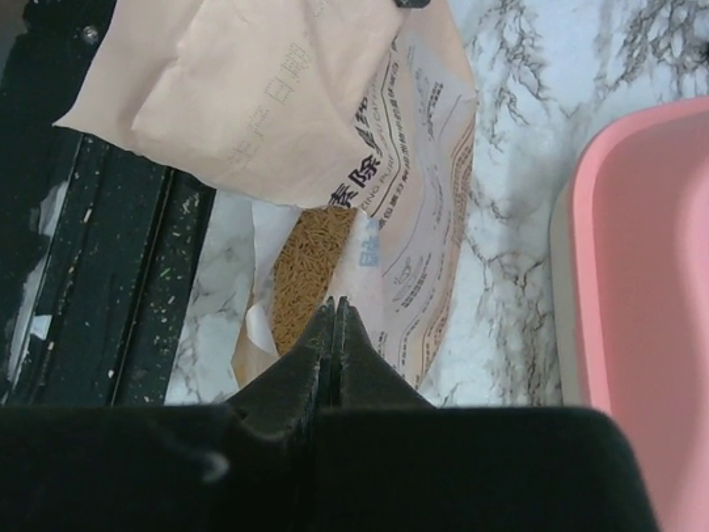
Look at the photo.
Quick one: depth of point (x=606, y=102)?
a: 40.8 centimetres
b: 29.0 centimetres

a

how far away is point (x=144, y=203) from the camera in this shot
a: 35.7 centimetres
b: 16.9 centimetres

a

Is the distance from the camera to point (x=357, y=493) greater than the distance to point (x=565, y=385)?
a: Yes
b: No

b

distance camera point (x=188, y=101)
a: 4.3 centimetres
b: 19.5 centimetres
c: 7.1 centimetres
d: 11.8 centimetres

d

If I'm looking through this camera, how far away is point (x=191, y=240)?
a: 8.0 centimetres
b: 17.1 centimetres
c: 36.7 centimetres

c

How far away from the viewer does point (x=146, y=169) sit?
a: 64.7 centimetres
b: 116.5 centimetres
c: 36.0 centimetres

c

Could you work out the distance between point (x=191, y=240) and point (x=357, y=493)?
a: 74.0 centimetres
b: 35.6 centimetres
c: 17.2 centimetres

b

